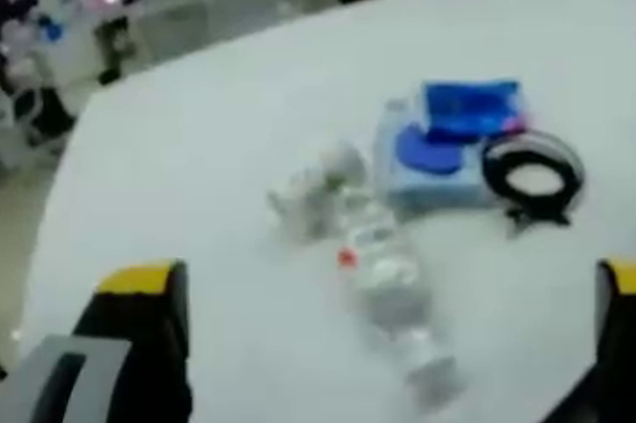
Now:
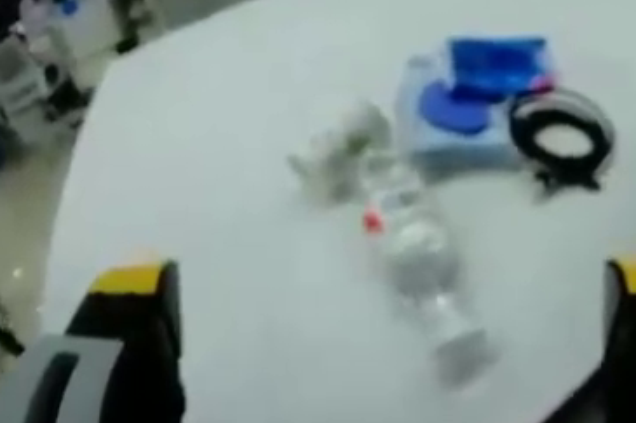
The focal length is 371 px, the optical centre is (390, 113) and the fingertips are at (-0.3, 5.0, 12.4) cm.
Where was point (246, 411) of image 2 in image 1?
out of view
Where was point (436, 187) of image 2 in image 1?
[410, 224]
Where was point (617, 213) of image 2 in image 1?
[587, 246]
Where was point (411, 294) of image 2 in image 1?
[386, 325]
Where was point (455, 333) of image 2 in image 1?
[427, 359]
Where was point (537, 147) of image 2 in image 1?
[508, 186]
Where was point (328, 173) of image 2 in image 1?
[306, 210]
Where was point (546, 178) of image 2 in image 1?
[517, 215]
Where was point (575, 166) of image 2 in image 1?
[546, 203]
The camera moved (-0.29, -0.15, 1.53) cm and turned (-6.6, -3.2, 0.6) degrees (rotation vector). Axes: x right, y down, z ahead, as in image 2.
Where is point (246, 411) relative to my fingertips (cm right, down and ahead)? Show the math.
Same point in image 1: out of view, so can't triangulate
Estimated depth: about 17.2 cm
Right of the camera: about -9.6 cm
Down from the camera: about 19.8 cm
From the fingertips = (right, down, depth) - fingertips = (-9.6, 19.8, 17.2) - (-0.3, 5.0, 12.4) = (-9.3, 14.8, 4.8) cm
Would closing now pinch that exact spot? no
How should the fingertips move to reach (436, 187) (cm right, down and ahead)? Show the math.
Same point in image 1: (410, 224)
Lens distortion: small
Without the rotation = (410, 224) rotated by (6.6, 3.2, -0.6) degrees = (431, 179)
Shift in y = 179 - 187 = -8 px, too small to triangulate
Estimated depth: about 32.9 cm
Right of the camera = (x - centre x) * depth / focal length = (436 - 390) * 32.9 / 371 = 4.1 cm
Down from the camera = (y - centre y) * depth / focal length = (187 - 113) * 32.9 / 371 = 6.6 cm
From the fingertips = (right, down, depth) - fingertips = (4.1, 6.6, 32.9) - (-0.3, 5.0, 12.4) = (4.4, 1.6, 20.5) cm
Would closing now pinch that exact spot? no
